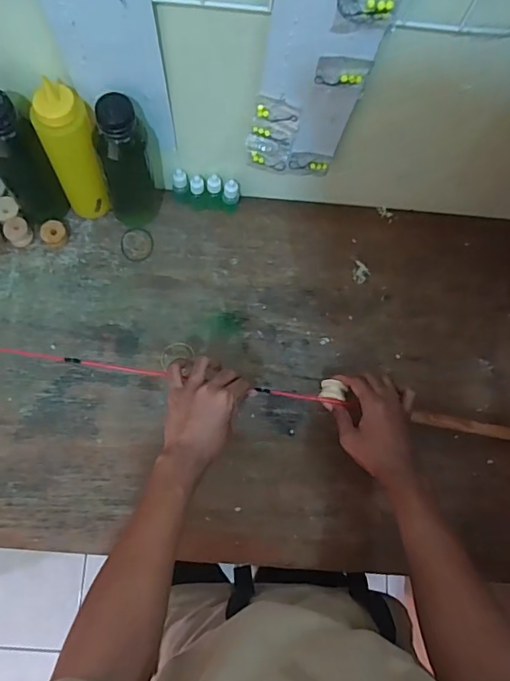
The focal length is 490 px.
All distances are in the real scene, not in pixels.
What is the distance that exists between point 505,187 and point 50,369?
0.625m

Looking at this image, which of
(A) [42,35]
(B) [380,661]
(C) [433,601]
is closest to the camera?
(B) [380,661]

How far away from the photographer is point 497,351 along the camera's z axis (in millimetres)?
694

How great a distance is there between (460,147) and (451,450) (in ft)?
1.242

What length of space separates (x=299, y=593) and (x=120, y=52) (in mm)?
598

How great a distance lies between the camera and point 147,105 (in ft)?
1.828

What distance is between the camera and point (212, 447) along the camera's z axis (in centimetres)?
50.6

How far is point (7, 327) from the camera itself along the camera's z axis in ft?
2.054

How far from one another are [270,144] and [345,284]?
21.3 centimetres

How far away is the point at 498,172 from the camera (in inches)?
25.53

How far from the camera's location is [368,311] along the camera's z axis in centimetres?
68.5

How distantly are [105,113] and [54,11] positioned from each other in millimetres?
96

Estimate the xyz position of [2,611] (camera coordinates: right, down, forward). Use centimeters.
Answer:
(-63.4, 68.1, 114.9)

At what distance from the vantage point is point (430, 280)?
2.313 feet

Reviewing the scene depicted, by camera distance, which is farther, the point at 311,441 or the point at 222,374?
the point at 311,441

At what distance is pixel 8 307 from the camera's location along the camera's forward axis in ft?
2.091

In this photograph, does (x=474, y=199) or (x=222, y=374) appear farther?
(x=474, y=199)

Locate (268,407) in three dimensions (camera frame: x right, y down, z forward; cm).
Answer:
(1.7, 8.9, 63.8)

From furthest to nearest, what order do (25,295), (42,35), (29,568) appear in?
(29,568)
(25,295)
(42,35)

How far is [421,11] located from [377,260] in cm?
31.6

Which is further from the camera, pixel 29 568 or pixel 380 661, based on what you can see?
pixel 29 568

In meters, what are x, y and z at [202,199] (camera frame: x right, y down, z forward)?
(-0.075, -0.196, 0.706)

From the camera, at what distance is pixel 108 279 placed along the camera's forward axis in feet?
2.177
